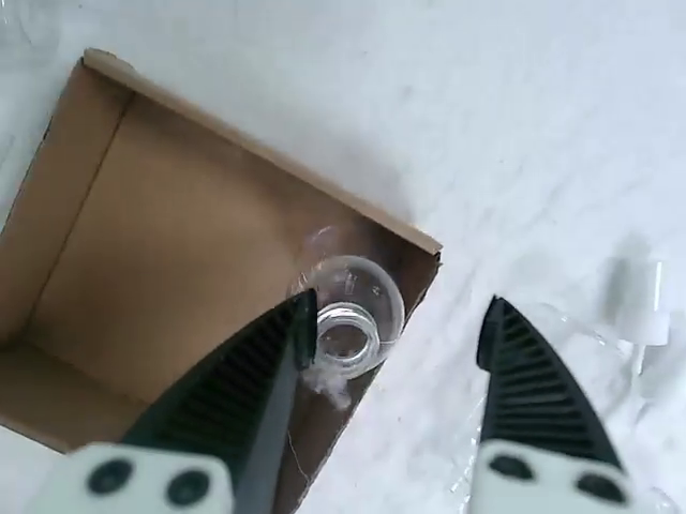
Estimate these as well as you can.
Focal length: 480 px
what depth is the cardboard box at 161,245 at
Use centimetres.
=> Looks like 23.8 centimetres.
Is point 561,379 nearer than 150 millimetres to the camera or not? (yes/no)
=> Yes.
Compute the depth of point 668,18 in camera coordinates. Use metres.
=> About 0.224 metres from the camera.
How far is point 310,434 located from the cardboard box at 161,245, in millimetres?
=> Roughly 120 millimetres.
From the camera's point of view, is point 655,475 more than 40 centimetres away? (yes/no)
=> No.
